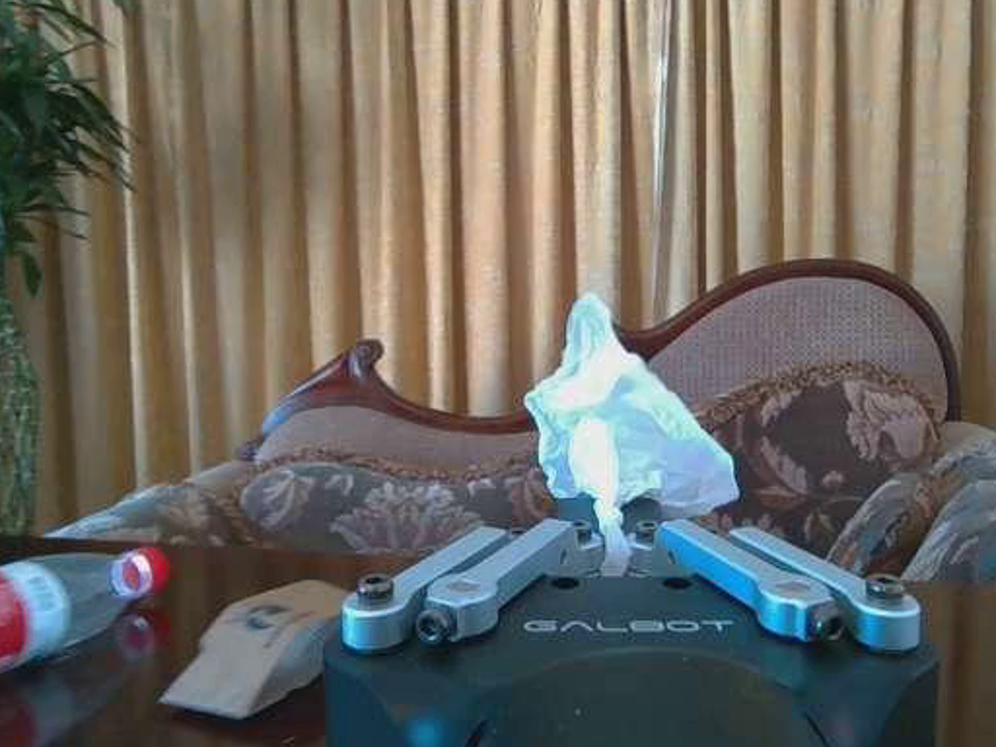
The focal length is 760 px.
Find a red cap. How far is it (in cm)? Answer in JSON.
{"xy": [139, 572], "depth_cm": 53.0}
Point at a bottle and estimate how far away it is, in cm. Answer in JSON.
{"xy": [22, 611], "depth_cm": 44.0}
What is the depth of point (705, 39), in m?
2.24
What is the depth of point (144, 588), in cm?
52.9
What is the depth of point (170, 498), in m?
1.54
